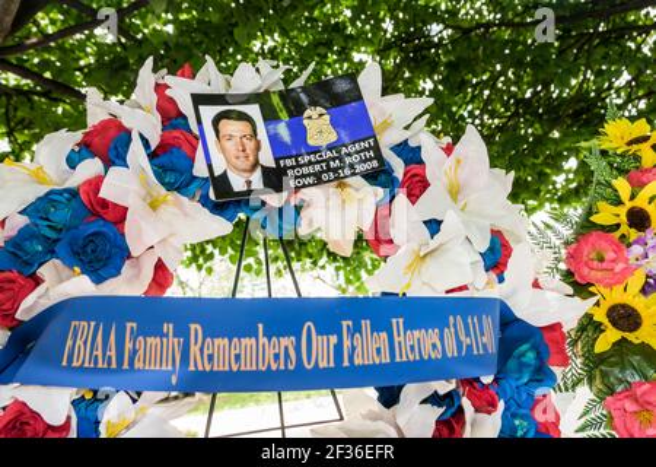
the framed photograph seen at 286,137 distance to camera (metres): 1.5
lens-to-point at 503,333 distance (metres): 1.4
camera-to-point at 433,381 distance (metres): 1.4
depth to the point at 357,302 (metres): 1.3
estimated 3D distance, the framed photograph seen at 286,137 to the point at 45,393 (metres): 0.5
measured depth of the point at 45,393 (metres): 1.3
